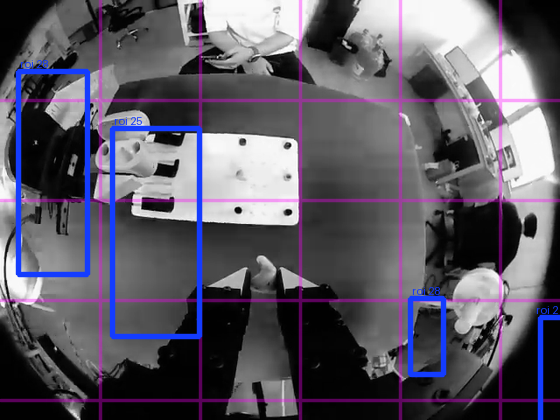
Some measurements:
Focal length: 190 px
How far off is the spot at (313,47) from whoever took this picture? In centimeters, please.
147.2 cm
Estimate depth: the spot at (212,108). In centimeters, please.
32.7 cm
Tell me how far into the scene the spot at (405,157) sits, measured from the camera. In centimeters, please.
38.6 cm
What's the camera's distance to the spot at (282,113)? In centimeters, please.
34.6 cm
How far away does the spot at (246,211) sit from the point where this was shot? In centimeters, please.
29.6 cm
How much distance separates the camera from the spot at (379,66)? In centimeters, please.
117.4 cm
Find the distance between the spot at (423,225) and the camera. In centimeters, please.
36.1 cm
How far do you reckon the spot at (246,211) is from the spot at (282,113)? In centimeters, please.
21.3 cm
